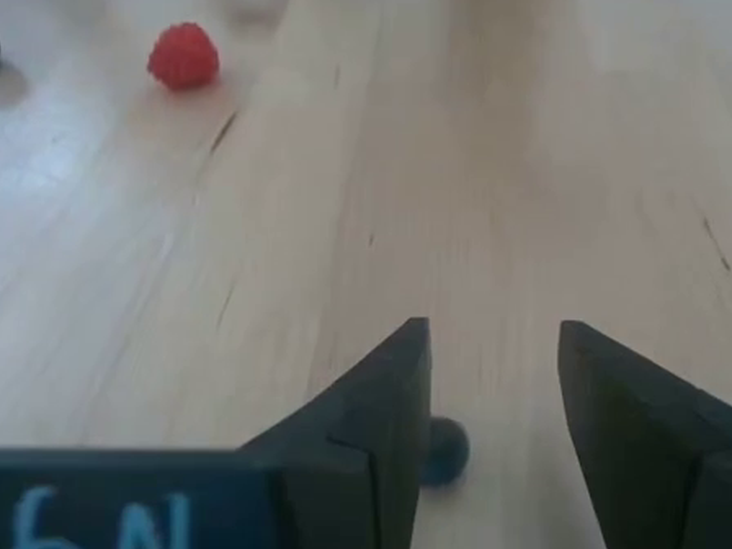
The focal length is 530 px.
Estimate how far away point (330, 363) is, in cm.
13.4
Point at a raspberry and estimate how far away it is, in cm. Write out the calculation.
Pixel: (182, 54)
Endpoints: (160, 84), (208, 36)
Apparent size = √((208 - 160)² + (84 - 36)²) = 68 px
Real size ≈ 2.7 cm
Distance from the camera = focal length · real size / apparent size = 530 · 2.7 / 68 = 21.0 cm
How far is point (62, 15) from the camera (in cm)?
26.4
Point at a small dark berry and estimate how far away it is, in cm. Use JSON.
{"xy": [445, 451], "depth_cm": 11.6}
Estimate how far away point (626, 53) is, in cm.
23.0
